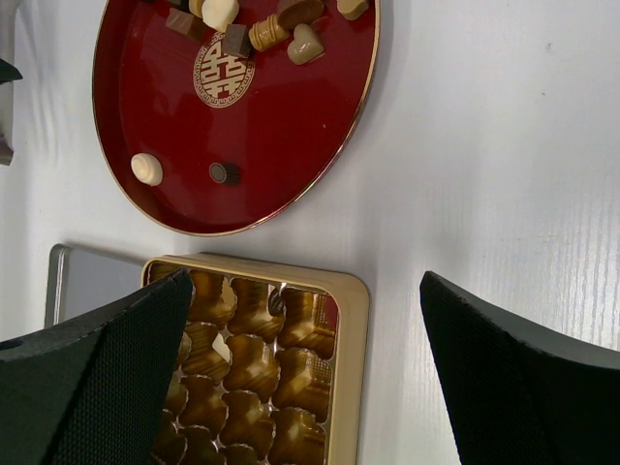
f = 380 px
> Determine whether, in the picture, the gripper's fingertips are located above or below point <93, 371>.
above
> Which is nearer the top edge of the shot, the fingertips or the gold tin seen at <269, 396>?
the fingertips
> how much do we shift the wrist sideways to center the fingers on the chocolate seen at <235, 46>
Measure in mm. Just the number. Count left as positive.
61
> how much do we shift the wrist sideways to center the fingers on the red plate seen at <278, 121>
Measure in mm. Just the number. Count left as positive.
25
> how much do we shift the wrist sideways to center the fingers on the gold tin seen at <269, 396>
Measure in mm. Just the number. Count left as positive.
26
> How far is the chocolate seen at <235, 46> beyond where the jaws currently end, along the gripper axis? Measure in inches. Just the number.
9.2
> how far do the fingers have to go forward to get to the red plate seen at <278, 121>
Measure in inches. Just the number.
7.5
